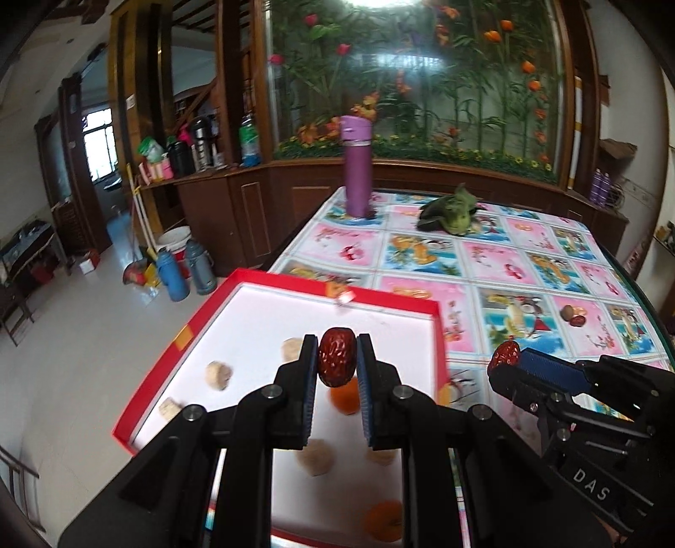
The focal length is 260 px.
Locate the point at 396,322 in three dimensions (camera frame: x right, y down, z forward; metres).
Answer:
(0.069, 0.050, 0.282)

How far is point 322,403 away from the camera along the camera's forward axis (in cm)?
20.0

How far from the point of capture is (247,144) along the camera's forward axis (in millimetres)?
1215

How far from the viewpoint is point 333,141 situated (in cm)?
121.4

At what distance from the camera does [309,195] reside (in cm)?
136.2

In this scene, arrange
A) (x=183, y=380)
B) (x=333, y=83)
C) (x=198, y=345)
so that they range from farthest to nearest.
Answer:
(x=333, y=83)
(x=198, y=345)
(x=183, y=380)

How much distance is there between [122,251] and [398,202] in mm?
2983

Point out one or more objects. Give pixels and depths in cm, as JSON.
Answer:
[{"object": "wrinkled red date", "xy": [336, 356], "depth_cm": 10.5}, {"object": "red box", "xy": [177, 337], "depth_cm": 21.8}]

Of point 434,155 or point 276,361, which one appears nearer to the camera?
point 276,361

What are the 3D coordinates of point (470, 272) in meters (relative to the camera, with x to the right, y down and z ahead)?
(0.209, -0.008, 0.361)

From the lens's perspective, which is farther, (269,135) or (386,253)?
(269,135)

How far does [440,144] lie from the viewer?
1.136 meters

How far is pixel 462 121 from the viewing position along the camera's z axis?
1044 mm

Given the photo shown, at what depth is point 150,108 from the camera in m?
1.200

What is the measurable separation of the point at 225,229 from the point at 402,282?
134.4 centimetres

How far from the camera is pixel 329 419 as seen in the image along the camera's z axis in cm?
18.8

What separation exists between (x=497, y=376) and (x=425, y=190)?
4.145 feet

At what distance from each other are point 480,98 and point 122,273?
2931mm
